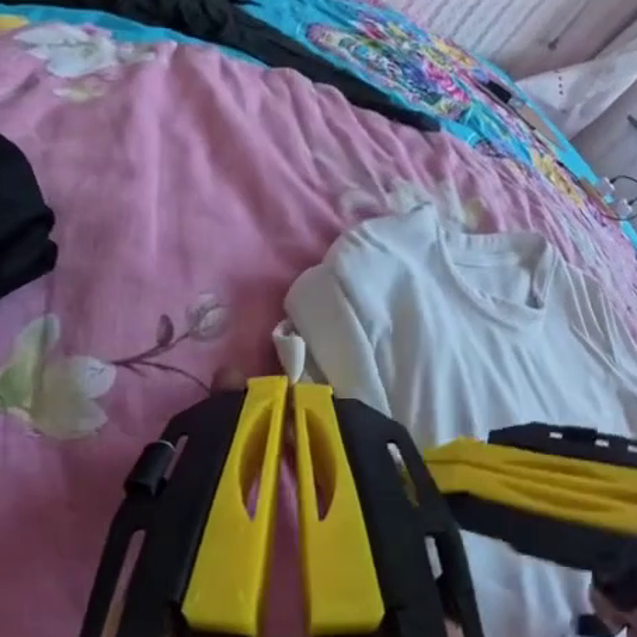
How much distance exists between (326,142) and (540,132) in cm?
138.1

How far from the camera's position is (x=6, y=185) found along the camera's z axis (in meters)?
0.160

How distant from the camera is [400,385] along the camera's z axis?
26.6cm

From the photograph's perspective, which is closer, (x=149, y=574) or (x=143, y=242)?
(x=149, y=574)

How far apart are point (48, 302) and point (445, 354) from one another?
273 mm

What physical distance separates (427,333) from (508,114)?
1.268m

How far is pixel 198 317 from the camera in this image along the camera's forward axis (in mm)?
231

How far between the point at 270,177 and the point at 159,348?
194 mm

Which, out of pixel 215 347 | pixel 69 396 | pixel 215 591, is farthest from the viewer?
pixel 215 347

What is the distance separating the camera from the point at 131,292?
0.715ft

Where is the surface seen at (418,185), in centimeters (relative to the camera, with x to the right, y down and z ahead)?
(12.1, -16.2, 46.3)

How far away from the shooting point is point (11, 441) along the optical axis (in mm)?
151

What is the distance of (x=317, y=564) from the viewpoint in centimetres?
6.3

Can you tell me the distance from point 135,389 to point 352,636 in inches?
6.83

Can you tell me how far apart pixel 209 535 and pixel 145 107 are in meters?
0.375

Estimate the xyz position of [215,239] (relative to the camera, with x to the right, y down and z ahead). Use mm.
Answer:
(-71, -56, 270)

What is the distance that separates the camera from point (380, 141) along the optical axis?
0.500 meters

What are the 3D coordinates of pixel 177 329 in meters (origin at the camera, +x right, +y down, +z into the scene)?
(-0.081, 0.005, 0.220)

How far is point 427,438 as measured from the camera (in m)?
0.247

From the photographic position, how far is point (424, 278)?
1.079 ft

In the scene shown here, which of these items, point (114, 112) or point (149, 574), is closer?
point (149, 574)

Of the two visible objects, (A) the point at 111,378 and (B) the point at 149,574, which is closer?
(B) the point at 149,574

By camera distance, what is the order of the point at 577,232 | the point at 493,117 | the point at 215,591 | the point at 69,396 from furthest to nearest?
the point at 493,117, the point at 577,232, the point at 69,396, the point at 215,591
